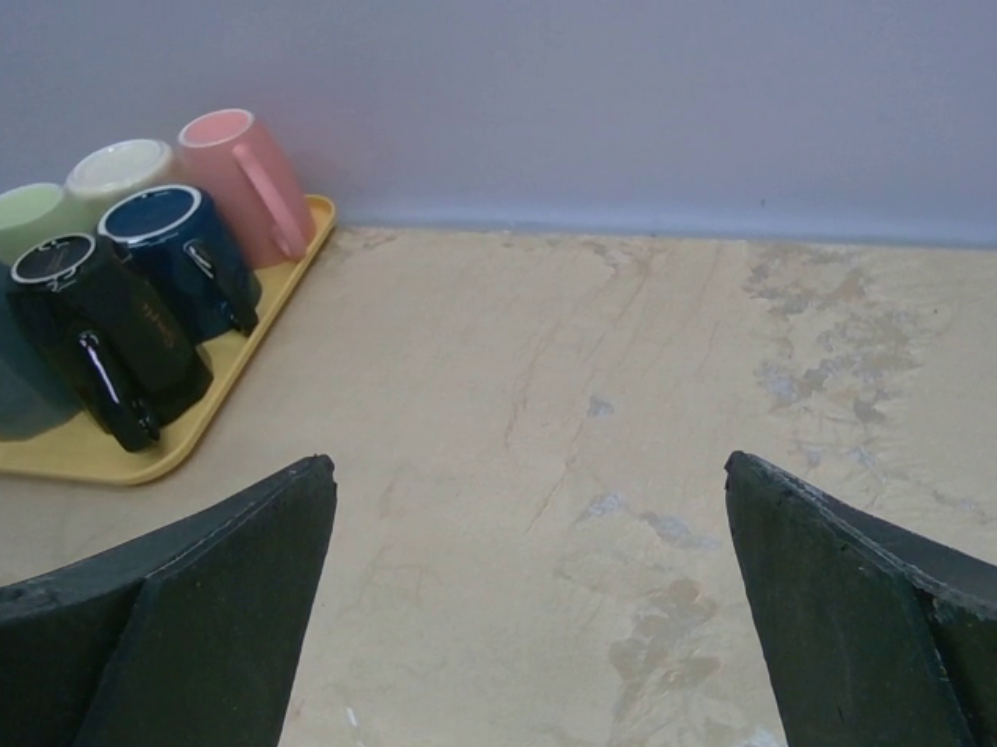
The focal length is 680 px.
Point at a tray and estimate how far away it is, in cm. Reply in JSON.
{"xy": [73, 454], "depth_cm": 43.4}
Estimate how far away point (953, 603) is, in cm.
7.1
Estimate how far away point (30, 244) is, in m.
0.45
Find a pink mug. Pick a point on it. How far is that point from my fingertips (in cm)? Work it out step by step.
Where the fingertips would meet: at (523, 507), depth: about 14.8 cm
Pink mug: at (234, 163), depth: about 49.4 cm
Ahead = object depth - fingertip depth = 49.4 - 14.8 = 34.6 cm
Right of the fingertips: about -21.5 cm
Down from the fingertips: about -18.8 cm
Distance = sqrt(ahead^2 + right^2 + down^2) = sqrt(34.6^2 + (-21.5)^2 + (-18.8)^2) = 44.9 cm
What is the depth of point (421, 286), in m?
0.52
